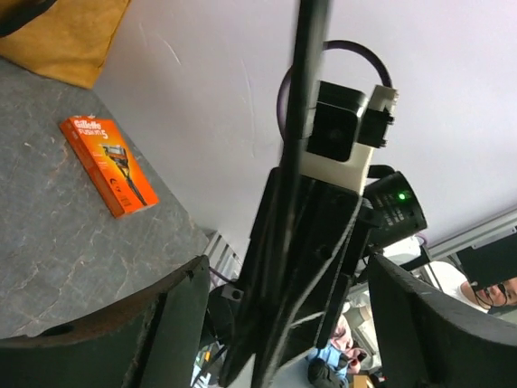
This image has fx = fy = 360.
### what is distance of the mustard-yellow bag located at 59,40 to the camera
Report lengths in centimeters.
55.4 centimeters.

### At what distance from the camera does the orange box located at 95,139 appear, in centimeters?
59.3 centimeters.

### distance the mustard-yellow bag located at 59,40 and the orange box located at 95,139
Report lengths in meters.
0.158 meters.

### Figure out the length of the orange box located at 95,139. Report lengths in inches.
7.2 inches.

